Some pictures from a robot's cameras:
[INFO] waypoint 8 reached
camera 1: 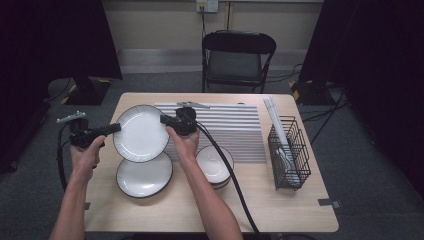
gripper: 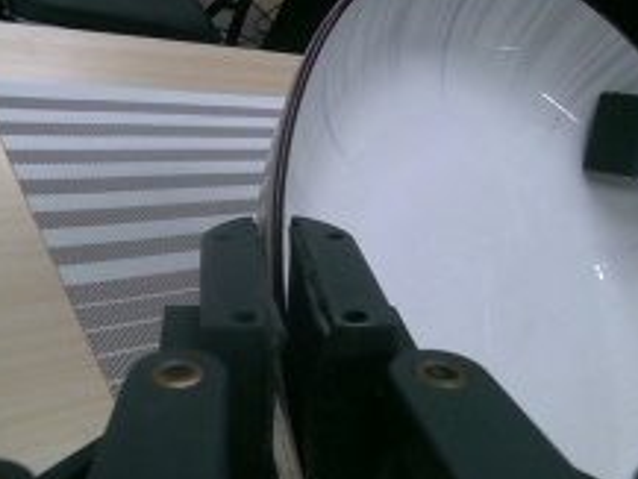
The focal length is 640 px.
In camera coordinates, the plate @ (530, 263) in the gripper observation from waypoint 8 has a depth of 195 mm.
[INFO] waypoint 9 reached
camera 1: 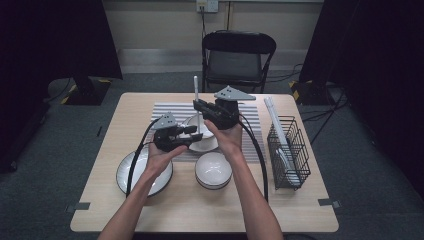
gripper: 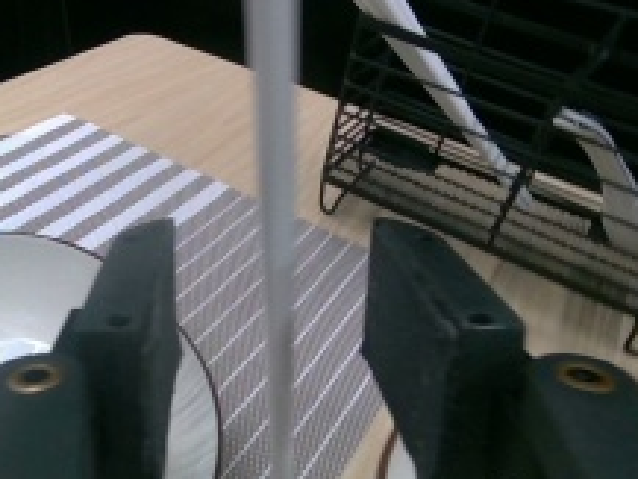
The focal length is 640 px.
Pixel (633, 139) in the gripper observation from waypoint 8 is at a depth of 198 mm.
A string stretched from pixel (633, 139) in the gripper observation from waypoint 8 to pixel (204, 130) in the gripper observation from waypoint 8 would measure 272 mm.
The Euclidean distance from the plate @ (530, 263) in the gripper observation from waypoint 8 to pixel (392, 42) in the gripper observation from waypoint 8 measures 75 mm.
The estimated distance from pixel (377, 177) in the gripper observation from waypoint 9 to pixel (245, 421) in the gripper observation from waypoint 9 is 217 mm.
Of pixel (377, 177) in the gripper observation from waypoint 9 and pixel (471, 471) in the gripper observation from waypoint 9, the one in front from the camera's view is pixel (471, 471) in the gripper observation from waypoint 9.
